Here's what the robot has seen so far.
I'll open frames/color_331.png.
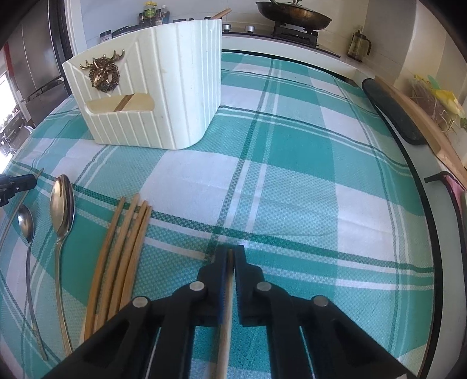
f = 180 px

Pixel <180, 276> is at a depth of 11 cm.
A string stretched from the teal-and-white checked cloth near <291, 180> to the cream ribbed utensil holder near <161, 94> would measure 14 cm.
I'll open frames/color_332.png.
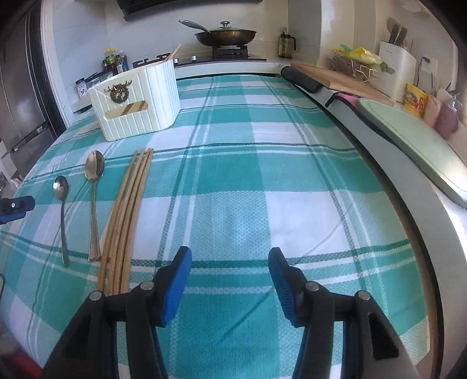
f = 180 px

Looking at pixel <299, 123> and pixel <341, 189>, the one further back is pixel <299, 123>.
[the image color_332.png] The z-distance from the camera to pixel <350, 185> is 19 cm.
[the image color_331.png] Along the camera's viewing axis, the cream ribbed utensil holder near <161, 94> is 13 cm out.
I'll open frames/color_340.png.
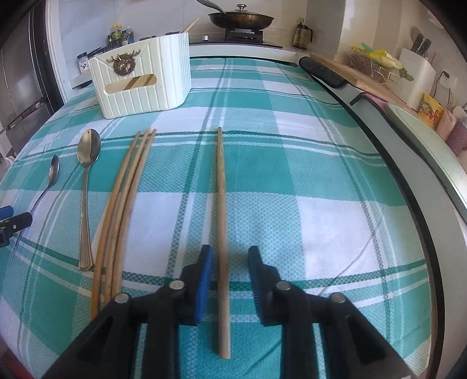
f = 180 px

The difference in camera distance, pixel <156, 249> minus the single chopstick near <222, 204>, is -3 cm.
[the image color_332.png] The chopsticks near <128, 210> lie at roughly 18 cm from the camera.
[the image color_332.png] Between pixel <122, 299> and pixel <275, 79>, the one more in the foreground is pixel <122, 299>.
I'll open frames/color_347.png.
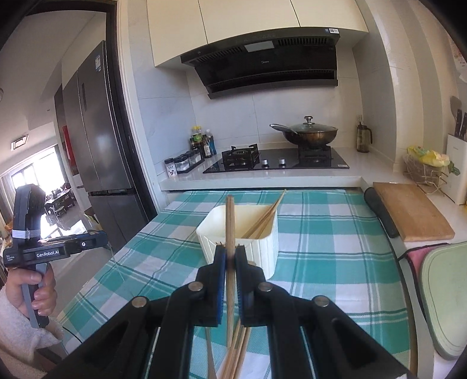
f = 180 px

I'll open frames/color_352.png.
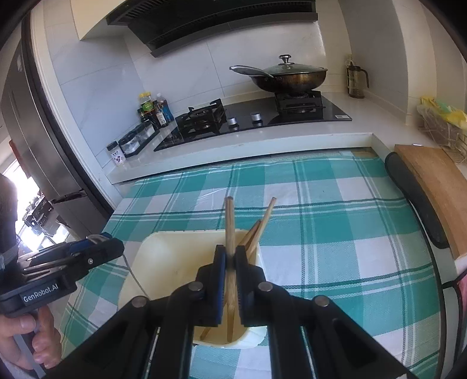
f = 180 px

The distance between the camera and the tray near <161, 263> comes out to 23 cm.
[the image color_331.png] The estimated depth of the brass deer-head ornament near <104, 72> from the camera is 10 cm.
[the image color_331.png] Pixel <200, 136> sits 18 cm from the camera.
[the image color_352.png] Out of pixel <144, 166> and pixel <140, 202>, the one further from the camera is pixel <144, 166>.
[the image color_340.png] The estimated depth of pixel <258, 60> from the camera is 54 cm.
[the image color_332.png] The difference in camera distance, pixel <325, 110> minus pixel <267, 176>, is 16 cm.
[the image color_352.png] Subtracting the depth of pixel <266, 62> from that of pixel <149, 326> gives -73 cm.
